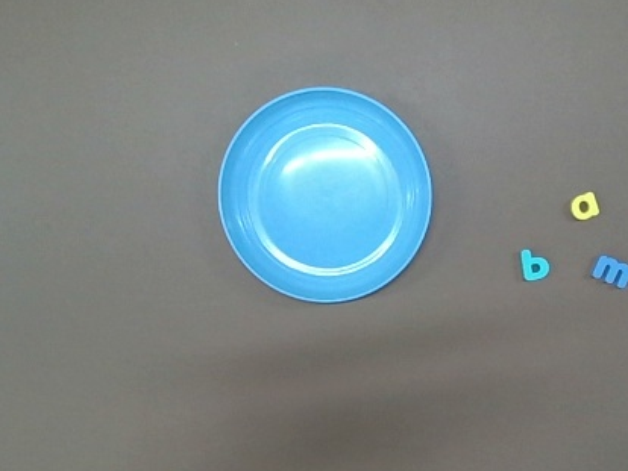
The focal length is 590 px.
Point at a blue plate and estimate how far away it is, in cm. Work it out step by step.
Pixel: (323, 187)
Edges: (325, 88), (325, 302)
Apparent span = 302 - 88 = 214 px
Real span ~ 19.8 cm
Distance from the camera = focal length * real span / apparent span = 590 * 19.8 / 214 = 54.6 cm
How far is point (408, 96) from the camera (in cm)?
55.8
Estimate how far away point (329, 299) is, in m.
0.562
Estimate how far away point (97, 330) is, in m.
0.581
